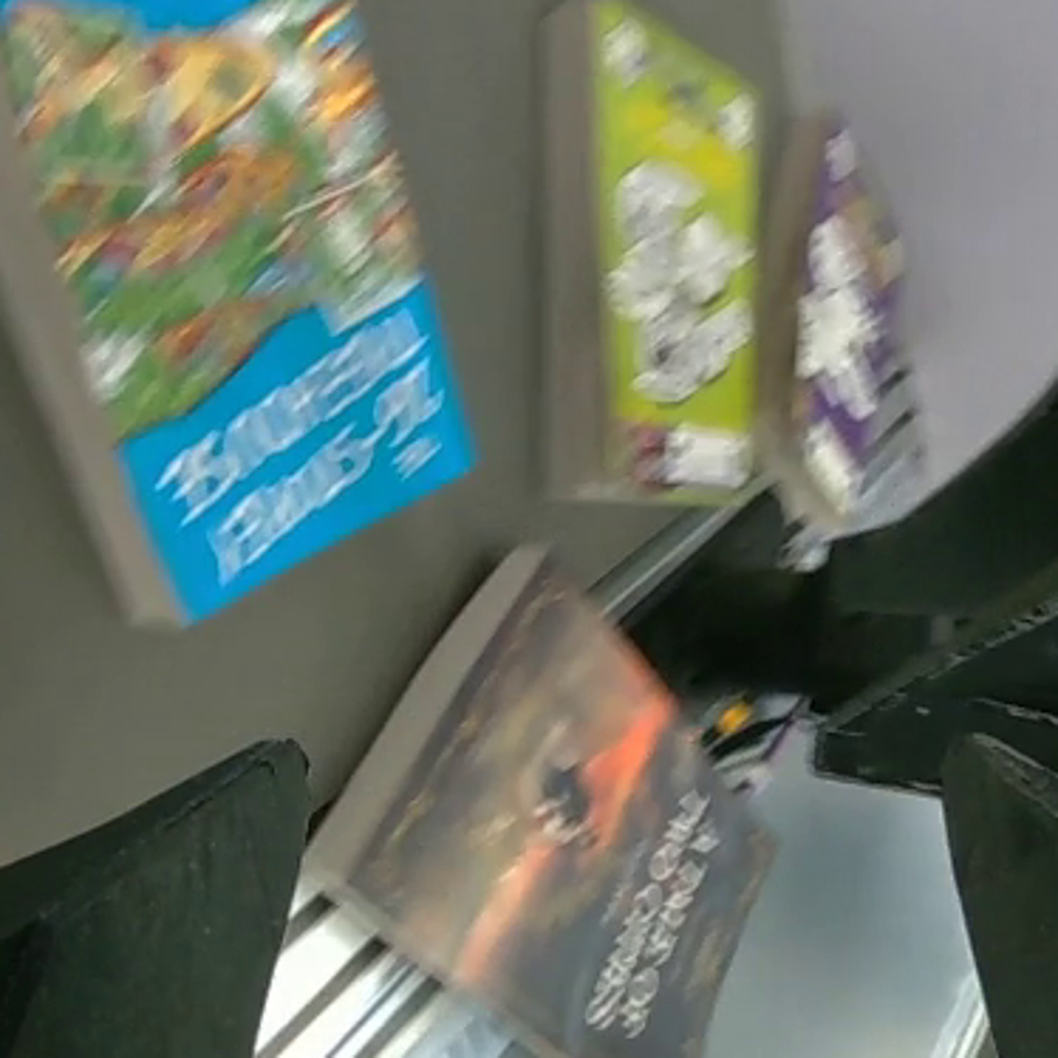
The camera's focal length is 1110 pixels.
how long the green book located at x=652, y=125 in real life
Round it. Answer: Approximately 20 centimetres.
